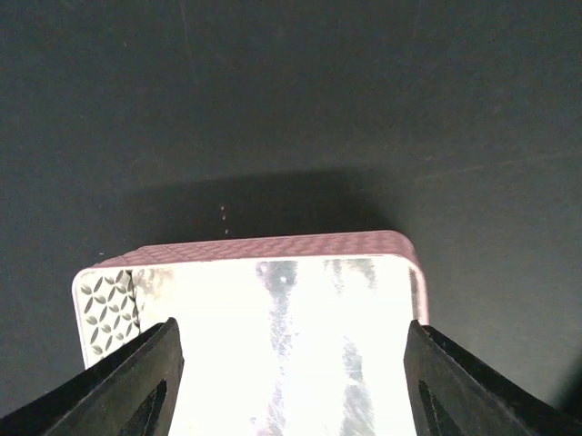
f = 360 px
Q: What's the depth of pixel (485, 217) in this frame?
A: 174mm.
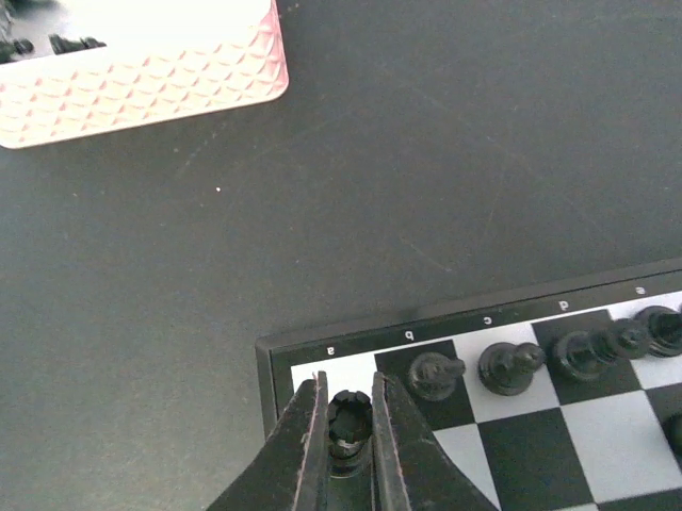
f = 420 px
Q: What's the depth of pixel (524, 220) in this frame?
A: 197mm.
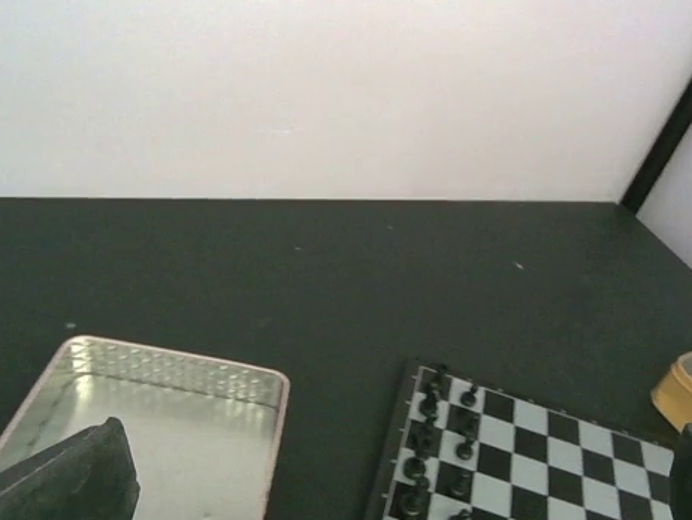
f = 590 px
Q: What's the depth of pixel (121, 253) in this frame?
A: 622mm.
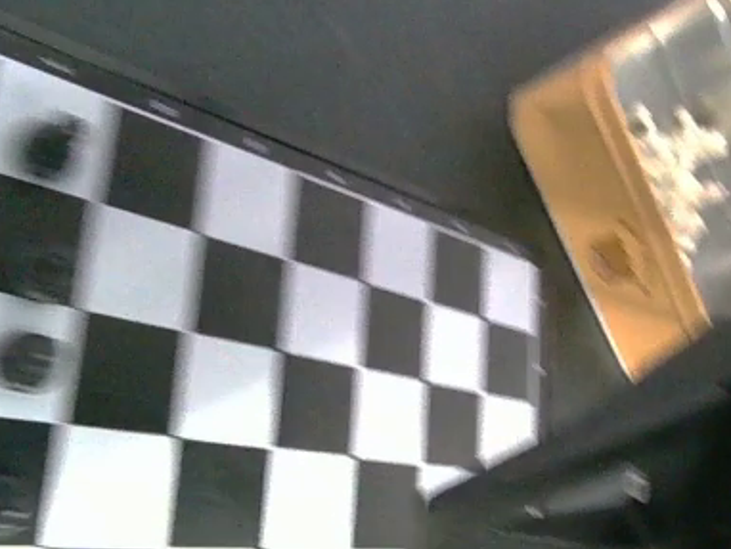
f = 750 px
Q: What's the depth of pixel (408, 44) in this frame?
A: 340mm.
